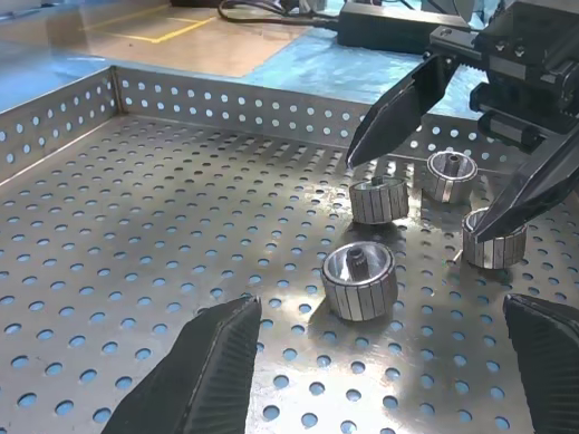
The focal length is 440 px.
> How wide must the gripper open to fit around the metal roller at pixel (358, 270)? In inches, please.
approx. 1.3 in
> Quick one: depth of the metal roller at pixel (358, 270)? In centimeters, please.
approx. 20.9 cm
